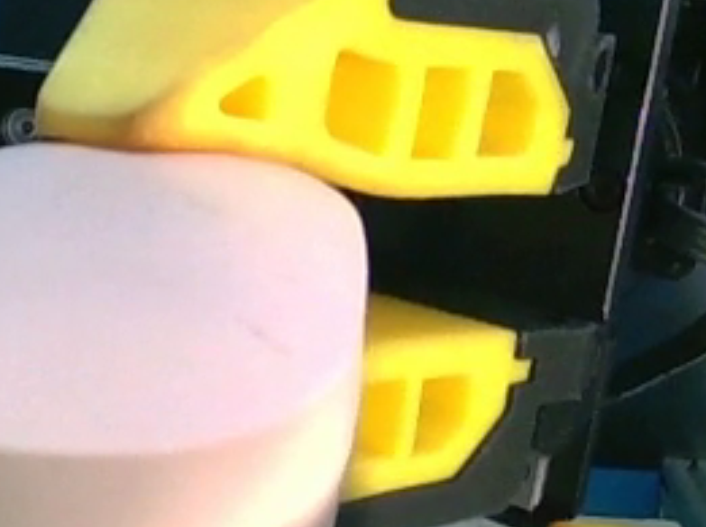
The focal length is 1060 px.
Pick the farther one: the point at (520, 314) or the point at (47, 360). The point at (520, 314)
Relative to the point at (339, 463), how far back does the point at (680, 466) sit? 605 mm
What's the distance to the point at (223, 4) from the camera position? 105 mm
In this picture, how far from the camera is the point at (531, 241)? 160 mm
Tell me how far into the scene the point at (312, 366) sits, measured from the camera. 67 mm
